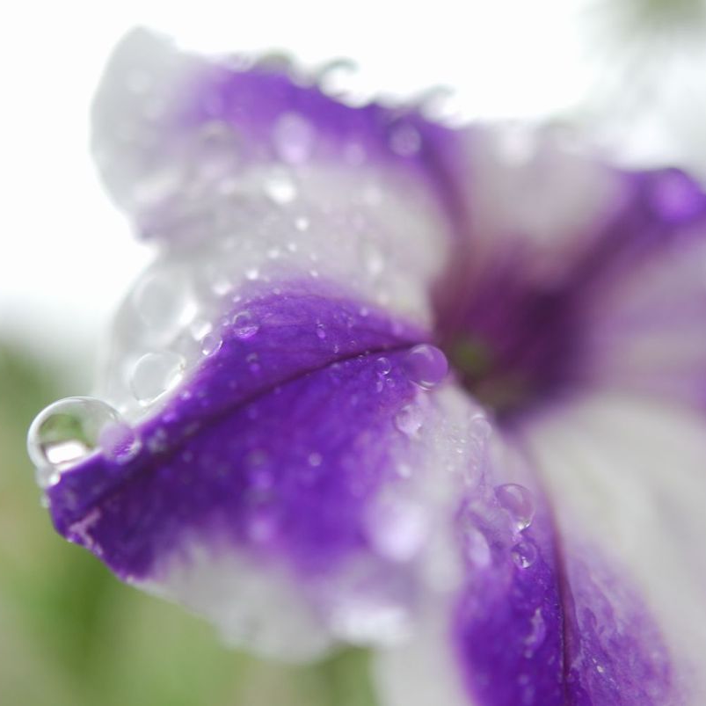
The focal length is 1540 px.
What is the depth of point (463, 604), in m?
0.068
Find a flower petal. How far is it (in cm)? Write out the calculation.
Location: (279, 479)
Edges: (123, 578), (443, 372)
Apparent size = √((443 - 123)² + (578 - 372)²) = 381 px
True size ≈ 1.6 cm
Depth = focal length · true size / apparent size = 1540 · 1.6 / 381 = 6.5 cm
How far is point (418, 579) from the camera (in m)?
0.063
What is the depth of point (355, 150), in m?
0.084
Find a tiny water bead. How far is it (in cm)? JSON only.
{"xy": [76, 436], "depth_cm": 6.5}
